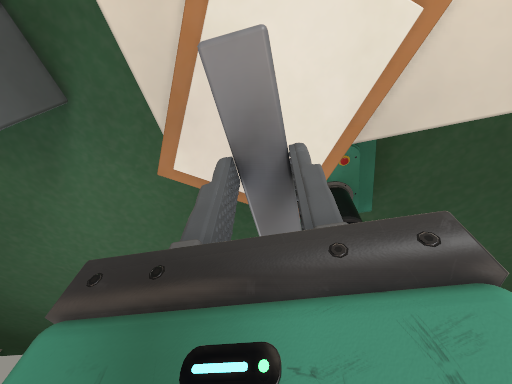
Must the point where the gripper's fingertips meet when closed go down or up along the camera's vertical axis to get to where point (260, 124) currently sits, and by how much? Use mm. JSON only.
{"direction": "up", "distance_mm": 20}

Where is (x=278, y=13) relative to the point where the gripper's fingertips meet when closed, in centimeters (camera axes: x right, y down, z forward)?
(2.0, -17.9, 10.3)

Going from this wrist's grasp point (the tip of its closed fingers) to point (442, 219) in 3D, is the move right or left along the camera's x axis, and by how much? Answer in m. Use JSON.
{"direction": "right", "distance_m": 0.042}

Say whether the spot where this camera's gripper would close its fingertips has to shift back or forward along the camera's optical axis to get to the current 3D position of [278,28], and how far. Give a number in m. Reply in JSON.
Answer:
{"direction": "forward", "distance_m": 0.111}

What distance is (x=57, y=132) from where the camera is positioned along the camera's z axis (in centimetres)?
119.8

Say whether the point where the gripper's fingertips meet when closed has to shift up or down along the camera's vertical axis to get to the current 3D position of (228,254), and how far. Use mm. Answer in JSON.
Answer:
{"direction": "down", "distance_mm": 36}

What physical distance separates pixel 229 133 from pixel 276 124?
2.8 cm

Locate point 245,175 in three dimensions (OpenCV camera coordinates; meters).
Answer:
(-0.007, -0.011, 0.152)

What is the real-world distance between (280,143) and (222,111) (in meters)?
0.038

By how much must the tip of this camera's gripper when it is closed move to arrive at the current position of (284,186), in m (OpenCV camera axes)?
(0.015, 0.015, 0.005)

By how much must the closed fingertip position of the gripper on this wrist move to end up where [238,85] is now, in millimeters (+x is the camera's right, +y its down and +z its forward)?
(-14, -37, -32)

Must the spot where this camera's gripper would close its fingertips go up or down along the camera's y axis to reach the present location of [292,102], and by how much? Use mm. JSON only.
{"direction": "up", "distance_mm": 102}

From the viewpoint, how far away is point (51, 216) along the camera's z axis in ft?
5.119

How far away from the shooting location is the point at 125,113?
1.128m

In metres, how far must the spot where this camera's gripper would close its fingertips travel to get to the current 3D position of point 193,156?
0.239

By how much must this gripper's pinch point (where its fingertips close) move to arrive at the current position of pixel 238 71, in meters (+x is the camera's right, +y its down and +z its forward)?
(-0.013, -0.042, -0.036)

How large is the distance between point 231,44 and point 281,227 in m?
0.124

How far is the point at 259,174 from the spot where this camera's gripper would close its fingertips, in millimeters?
7

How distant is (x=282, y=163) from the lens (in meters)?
0.146

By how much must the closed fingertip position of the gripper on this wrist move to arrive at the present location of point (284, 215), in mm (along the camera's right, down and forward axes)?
(17, 36, 21)
